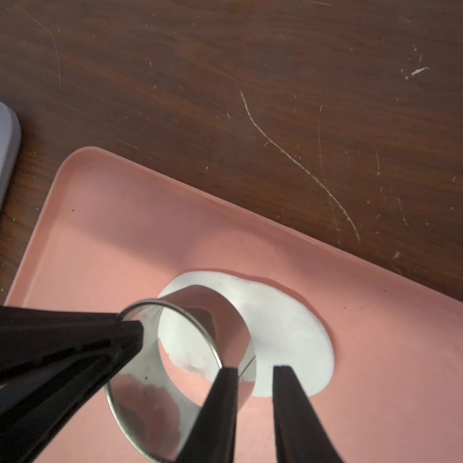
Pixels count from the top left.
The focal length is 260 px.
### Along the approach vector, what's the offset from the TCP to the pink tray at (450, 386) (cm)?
4.1 centimeters.

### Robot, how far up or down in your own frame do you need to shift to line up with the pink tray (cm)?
Down: 5.9 centimeters.

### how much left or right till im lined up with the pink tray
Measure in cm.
Right: 12.6 centimeters.

